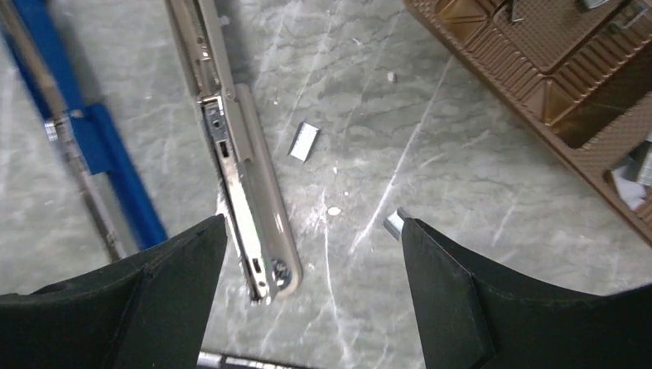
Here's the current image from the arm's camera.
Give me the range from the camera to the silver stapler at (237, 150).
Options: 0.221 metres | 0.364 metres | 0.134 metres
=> 0.221 metres
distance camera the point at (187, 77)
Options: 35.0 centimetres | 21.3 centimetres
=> 21.3 centimetres
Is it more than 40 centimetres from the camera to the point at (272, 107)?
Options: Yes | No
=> No
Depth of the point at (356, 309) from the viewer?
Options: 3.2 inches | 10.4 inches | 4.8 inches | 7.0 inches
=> 10.4 inches
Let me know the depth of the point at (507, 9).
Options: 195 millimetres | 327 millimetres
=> 195 millimetres
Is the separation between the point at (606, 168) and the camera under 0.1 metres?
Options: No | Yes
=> No
